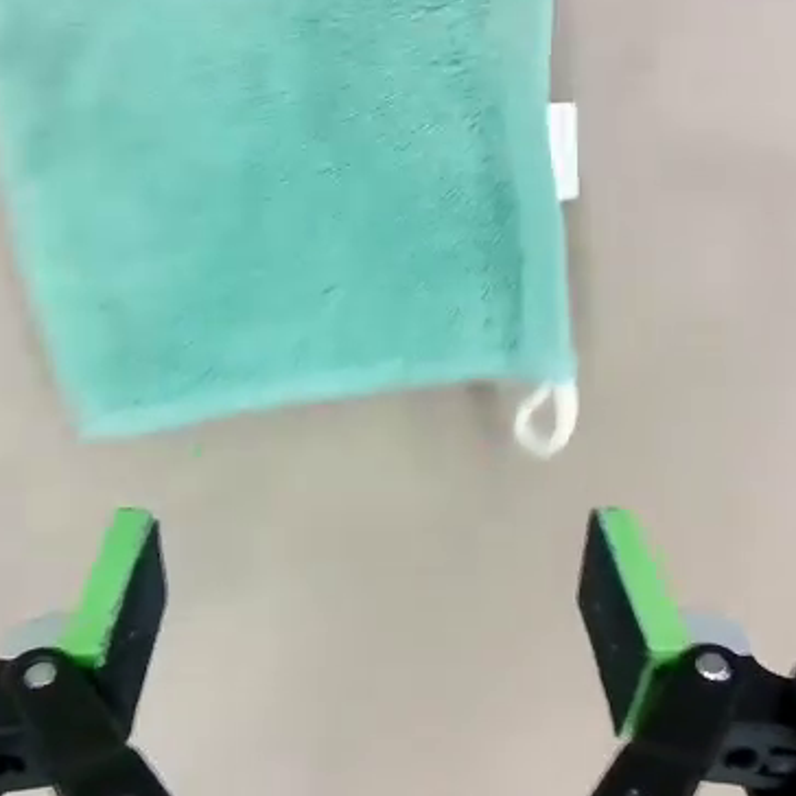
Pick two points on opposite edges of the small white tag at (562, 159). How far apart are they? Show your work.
Actual size ≈ 3.1 cm
Opposite edges: (561, 103), (564, 199)
Size in the image = √((564 - 561)² + (199 - 103)²) = 96 px
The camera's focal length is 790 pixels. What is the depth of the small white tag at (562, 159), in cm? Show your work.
Distance = focal length × actual size / size in the image = 790 × 3.1 / 96 = 25.5 cm
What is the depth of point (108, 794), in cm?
7.8
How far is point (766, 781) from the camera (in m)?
0.087
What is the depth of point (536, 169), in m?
0.245
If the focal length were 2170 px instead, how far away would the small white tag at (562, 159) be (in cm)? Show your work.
Distance = focal length × actual size / size in the image = 2170 × 3.1 / 96 = 70.1 cm
